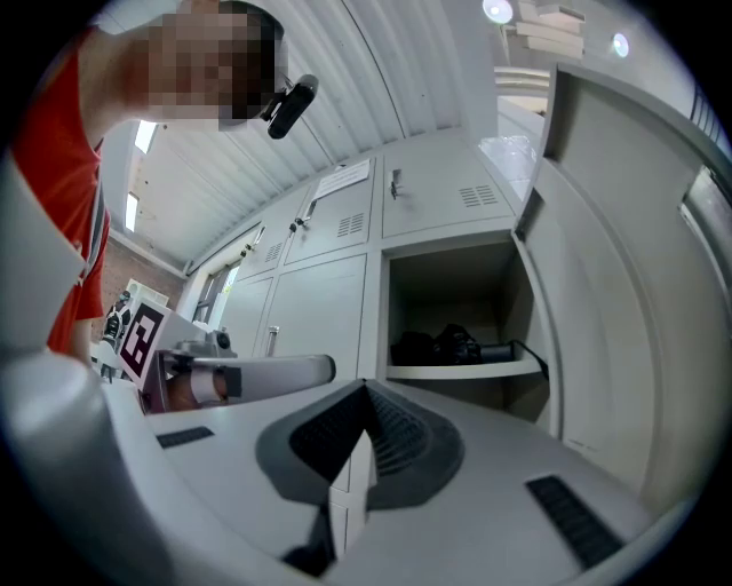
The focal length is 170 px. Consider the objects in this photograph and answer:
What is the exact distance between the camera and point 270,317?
38.5 centimetres

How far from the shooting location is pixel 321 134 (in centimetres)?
122.1

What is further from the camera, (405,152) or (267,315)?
(405,152)

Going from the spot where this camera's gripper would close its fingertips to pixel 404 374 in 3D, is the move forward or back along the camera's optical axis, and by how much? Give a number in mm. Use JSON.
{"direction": "forward", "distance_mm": 161}

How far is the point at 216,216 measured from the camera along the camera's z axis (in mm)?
1981

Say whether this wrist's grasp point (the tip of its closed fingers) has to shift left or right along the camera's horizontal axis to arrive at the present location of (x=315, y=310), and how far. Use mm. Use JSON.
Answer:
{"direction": "left", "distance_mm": 98}

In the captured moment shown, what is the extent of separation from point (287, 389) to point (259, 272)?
508mm

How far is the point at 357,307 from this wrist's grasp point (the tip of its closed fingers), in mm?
192

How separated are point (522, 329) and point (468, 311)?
240 mm

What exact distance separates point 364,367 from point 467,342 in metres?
0.199

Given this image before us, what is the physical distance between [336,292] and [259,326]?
0.791ft

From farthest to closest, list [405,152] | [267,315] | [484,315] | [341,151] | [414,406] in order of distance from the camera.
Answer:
[341,151], [484,315], [405,152], [267,315], [414,406]

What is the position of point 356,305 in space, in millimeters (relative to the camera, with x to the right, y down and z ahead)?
(-21, 22, 300)

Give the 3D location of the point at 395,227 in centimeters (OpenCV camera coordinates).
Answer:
(5.6, -13.4, 34.0)

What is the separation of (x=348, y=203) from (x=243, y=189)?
217.8 cm

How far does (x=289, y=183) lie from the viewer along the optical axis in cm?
166.4

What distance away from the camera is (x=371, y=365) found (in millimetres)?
246

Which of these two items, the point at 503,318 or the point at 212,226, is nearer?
the point at 503,318

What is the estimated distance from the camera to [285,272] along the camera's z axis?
0.433 metres

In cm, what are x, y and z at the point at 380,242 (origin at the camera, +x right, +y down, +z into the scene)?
(2.5, -10.1, 33.8)

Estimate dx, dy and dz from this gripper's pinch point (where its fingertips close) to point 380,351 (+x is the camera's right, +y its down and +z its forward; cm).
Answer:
(2.6, 3.9, 15.2)

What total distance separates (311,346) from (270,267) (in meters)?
0.317

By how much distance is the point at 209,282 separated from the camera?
2.810m

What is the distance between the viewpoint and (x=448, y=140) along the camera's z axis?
1.354 ft

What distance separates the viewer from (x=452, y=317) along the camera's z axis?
0.578 m

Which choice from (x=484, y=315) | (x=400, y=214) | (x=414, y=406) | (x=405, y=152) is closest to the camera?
(x=414, y=406)

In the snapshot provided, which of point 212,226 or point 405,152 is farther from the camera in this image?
point 212,226
